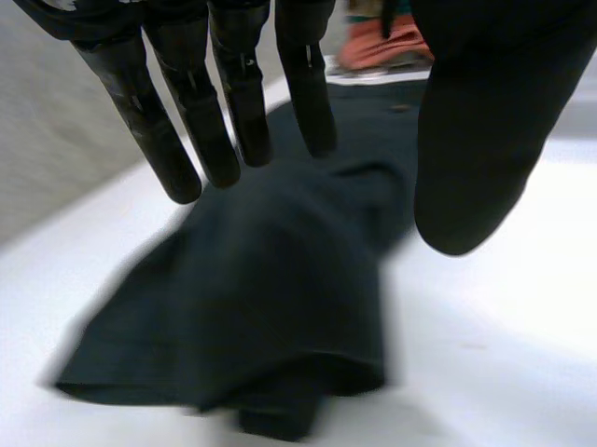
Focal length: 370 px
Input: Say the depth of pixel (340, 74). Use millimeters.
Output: 684
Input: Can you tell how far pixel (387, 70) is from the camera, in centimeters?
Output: 62.6
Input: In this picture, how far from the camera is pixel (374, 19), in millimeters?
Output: 618
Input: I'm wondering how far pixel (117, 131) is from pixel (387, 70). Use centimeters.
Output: 51.5
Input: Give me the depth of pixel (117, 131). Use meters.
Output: 0.700
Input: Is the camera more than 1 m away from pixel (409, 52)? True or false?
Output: false
